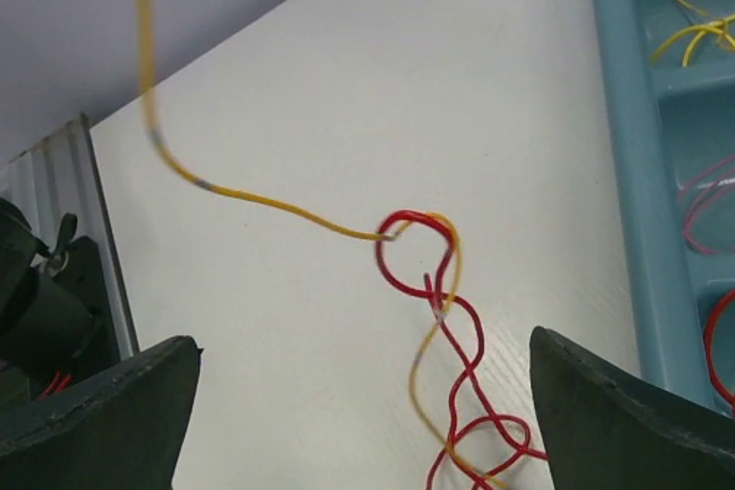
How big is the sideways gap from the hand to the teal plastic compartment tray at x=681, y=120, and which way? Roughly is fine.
That's 168 millimetres right.
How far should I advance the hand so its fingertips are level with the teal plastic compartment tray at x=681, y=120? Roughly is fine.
Approx. 179 millimetres.
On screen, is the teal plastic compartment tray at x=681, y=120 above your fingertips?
Yes.
